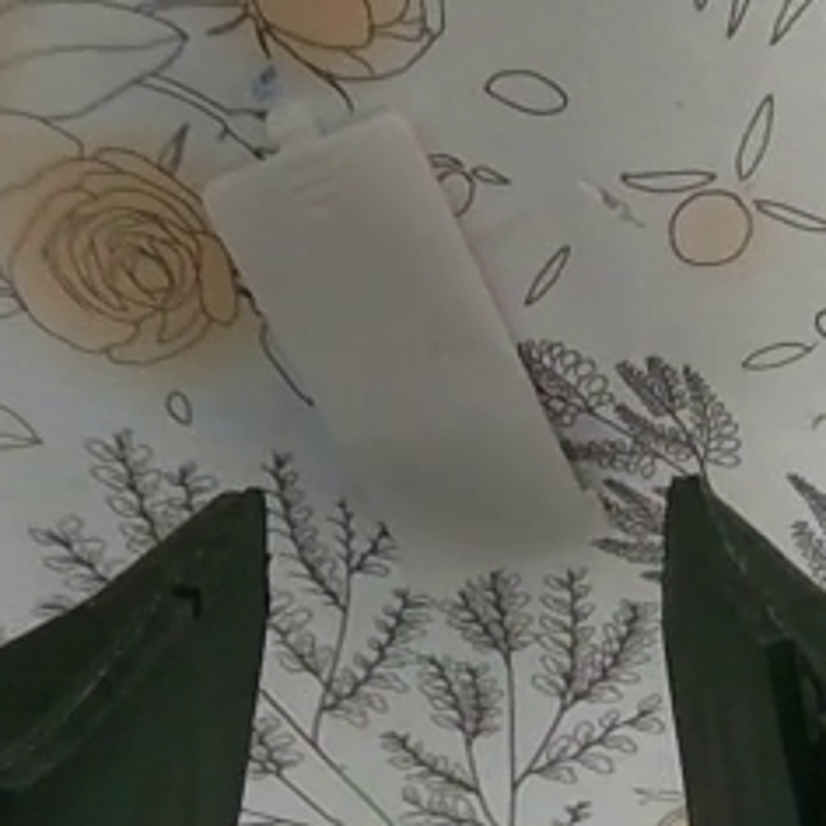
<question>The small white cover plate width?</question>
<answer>My estimate is 0.026 m.</answer>
